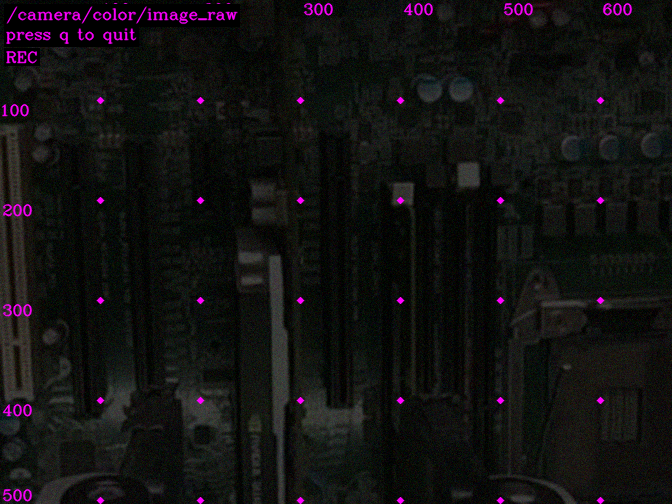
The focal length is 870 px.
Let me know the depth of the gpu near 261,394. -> 22.7 centimetres.
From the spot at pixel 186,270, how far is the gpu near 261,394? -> 6.9 centimetres.
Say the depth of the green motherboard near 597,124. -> 29.0 centimetres.
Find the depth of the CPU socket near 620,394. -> 30.9 centimetres.
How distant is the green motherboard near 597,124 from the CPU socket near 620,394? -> 9.1 centimetres.
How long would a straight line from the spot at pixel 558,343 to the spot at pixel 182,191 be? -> 13.4 centimetres.
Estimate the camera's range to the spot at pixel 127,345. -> 28.3 centimetres.
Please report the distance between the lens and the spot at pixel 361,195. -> 28.3 centimetres.
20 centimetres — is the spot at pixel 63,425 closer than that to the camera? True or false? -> False.
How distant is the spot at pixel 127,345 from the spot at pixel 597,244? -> 15.8 centimetres.
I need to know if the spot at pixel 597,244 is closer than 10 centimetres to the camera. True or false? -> False.
